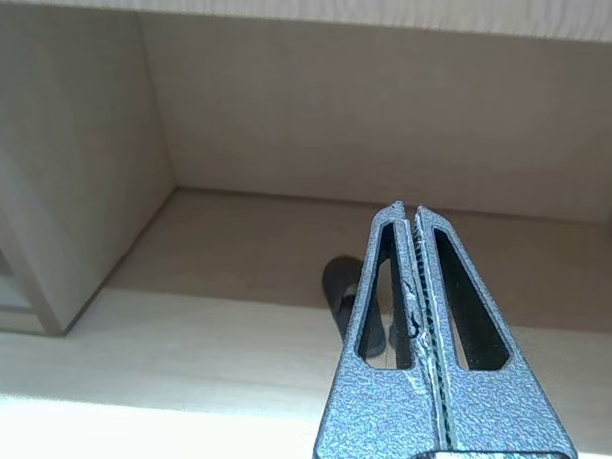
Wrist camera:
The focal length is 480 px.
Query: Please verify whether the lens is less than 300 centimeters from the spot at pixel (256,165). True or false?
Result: True
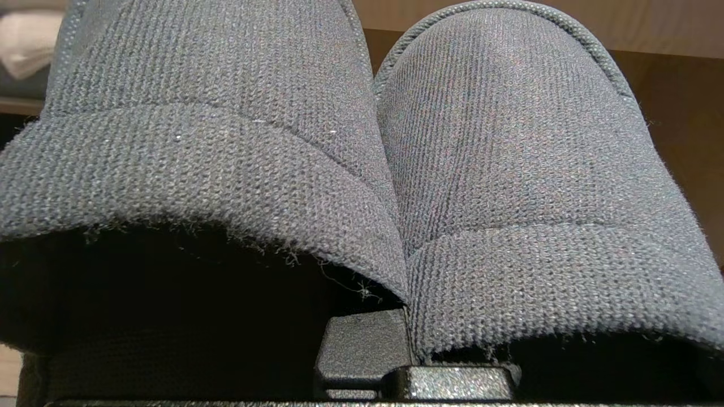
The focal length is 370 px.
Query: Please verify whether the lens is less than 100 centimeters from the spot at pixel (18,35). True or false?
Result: True
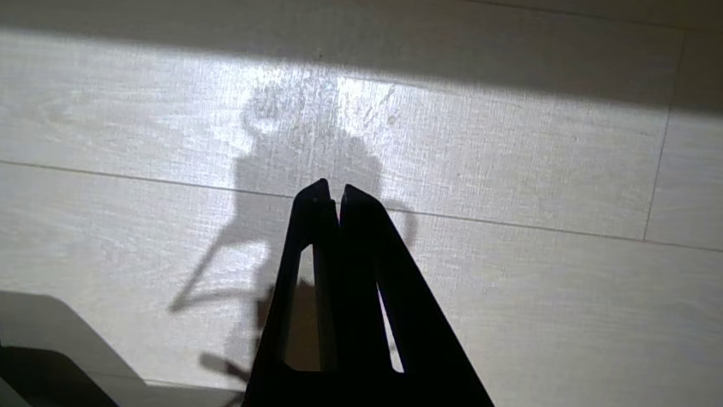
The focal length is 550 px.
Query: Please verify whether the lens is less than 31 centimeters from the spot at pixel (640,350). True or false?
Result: False
